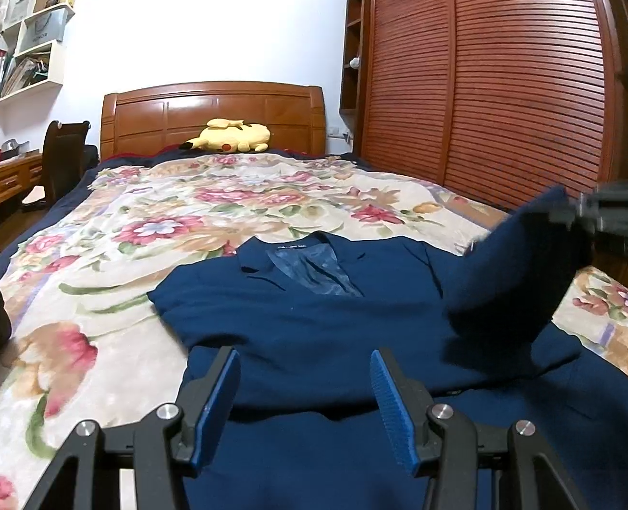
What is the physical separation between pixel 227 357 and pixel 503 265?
0.21m

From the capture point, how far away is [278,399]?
0.20 metres

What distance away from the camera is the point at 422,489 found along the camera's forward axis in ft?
0.44

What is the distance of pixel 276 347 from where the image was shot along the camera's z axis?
0.23m

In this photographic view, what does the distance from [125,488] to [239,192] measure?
906 millimetres

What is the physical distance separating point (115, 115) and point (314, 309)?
183.0 centimetres

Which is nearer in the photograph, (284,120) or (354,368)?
(354,368)

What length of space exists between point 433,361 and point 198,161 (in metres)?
1.44

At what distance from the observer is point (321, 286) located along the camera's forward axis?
1.312 feet

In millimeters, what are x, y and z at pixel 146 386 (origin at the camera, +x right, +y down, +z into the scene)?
(-153, 117, 218)

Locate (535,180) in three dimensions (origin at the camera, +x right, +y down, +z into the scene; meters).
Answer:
(0.714, -0.256, 0.737)

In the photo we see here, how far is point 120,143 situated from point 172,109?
37.2 centimetres

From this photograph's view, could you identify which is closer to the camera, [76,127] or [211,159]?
[76,127]

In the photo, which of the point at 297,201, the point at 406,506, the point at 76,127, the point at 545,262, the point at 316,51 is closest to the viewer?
the point at 406,506

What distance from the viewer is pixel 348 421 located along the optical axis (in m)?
0.20

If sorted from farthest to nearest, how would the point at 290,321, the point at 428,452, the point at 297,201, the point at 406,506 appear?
the point at 297,201
the point at 290,321
the point at 406,506
the point at 428,452

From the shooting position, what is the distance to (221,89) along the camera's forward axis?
158.3 cm

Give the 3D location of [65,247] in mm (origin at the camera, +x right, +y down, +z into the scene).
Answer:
(-557, -31, 489)

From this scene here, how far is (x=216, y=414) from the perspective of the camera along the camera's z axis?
77 millimetres

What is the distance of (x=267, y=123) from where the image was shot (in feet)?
5.66

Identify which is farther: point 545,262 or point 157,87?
point 157,87

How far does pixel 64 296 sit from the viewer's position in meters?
0.32

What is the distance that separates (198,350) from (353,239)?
416 millimetres
